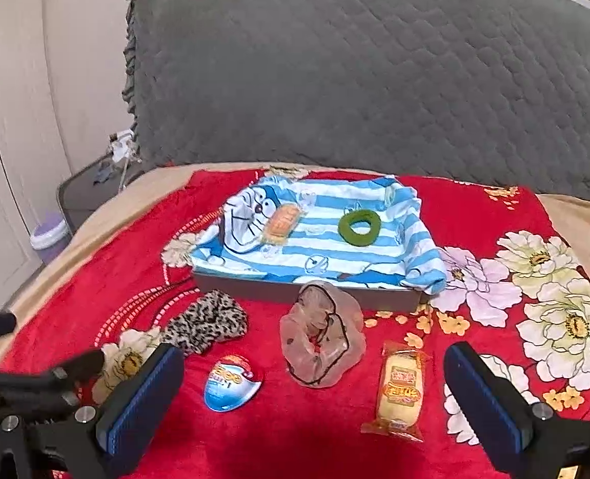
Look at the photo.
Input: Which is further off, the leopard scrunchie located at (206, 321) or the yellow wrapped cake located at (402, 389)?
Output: the leopard scrunchie
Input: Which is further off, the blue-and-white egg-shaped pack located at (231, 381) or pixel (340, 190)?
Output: pixel (340, 190)
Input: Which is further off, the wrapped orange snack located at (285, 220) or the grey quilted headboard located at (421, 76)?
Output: the grey quilted headboard
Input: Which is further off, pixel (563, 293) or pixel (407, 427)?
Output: pixel (563, 293)
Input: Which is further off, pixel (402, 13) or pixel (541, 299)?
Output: pixel (402, 13)
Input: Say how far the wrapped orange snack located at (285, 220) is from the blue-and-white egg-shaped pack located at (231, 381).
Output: about 291 mm
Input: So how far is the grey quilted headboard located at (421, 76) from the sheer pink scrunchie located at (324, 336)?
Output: about 664 mm
